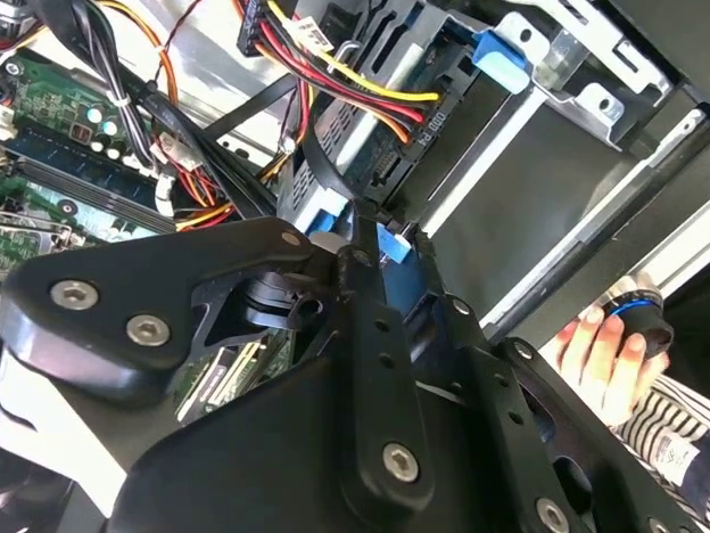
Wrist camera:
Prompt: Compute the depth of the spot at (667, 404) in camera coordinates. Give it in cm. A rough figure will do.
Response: About 62 cm

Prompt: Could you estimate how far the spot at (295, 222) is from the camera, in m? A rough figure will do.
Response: About 0.17 m

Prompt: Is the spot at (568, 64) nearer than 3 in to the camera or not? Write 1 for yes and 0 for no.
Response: 0

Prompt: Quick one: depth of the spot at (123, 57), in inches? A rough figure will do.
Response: About 10 in

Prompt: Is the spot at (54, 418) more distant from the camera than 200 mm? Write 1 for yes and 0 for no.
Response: 0

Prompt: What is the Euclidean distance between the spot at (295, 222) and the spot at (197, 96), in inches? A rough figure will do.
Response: About 6 in

